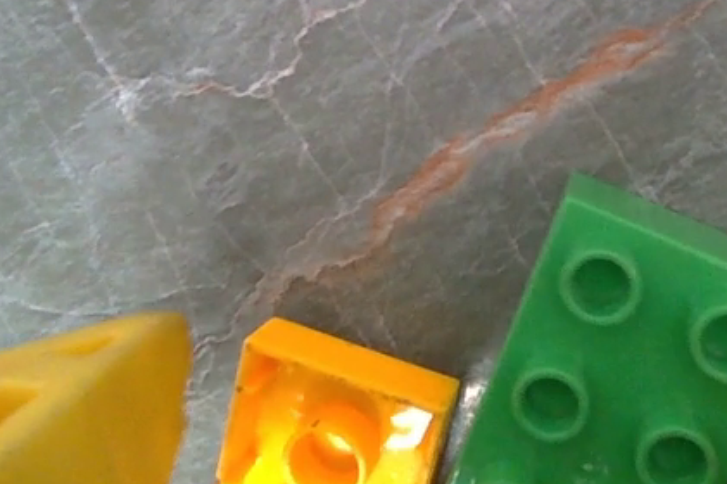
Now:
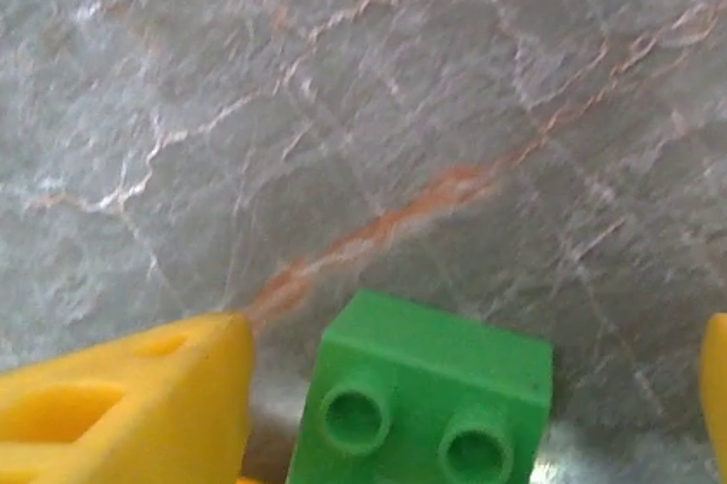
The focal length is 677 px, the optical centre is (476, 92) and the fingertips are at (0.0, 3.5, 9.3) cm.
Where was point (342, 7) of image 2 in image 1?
out of view
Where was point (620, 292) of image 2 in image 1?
out of view
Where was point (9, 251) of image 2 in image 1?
[160, 143]
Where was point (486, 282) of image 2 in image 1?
[659, 151]
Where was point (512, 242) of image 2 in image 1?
[687, 106]
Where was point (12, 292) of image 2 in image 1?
[165, 184]
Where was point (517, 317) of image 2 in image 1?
[694, 187]
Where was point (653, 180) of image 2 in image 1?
out of view
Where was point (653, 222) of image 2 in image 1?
out of view
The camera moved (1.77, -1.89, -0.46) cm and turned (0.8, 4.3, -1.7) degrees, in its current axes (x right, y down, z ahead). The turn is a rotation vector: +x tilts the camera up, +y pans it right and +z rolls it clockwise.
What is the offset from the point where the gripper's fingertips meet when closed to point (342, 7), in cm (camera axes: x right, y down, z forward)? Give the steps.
Match in image 1: out of view, so can't triangulate
Depth: about 10.7 cm
Right of the camera = (x - centre x) * depth / focal length = (342 - 476) * 10.7 / 677 = -2.1 cm
Down from the camera = (y - centre y) * depth / focal length = (7 - 92) * 10.7 / 677 = -1.3 cm
From the fingertips = (right, down, depth) - fingertips = (-2.1, -1.3, 10.7) - (0.0, 3.5, 9.3) = (-2.1, -4.8, 1.4) cm
Between the fingers? no
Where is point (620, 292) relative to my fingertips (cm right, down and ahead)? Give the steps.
Match in image 1: out of view, so can't triangulate
Depth: about 10.3 cm
Right of the camera = (x - centre x) * depth / focal length = (620 - 476) * 10.3 / 677 = 2.2 cm
Down from the camera = (y - centre y) * depth / focal length = (292 - 92) * 10.3 / 677 = 3.0 cm
From the fingertips = (right, down, depth) - fingertips = (2.2, 3.0, 10.3) - (0.0, 3.5, 9.3) = (2.2, -0.5, 1.0) cm
Between the fingers? maybe
